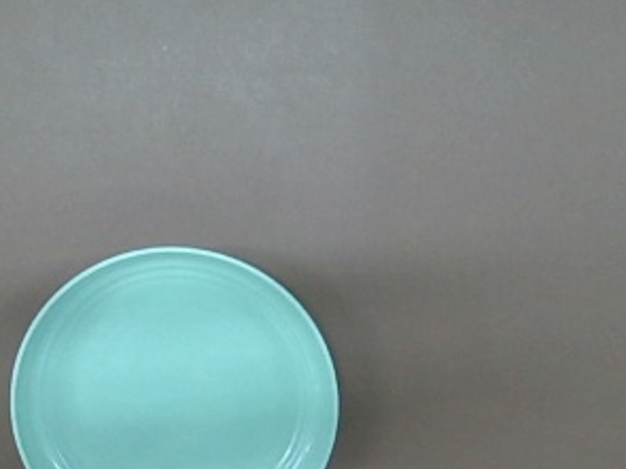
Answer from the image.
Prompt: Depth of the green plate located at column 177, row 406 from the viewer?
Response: Approx. 50.3 centimeters.

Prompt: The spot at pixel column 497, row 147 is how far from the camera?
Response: Approx. 51.1 centimeters.

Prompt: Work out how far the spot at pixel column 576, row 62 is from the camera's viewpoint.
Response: Approx. 51.1 centimeters.

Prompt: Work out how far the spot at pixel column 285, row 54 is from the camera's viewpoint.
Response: Approx. 49.3 centimeters.

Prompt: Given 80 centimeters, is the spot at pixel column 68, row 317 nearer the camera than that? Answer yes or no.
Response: Yes.

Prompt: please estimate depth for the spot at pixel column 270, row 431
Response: Approx. 50.8 centimeters.

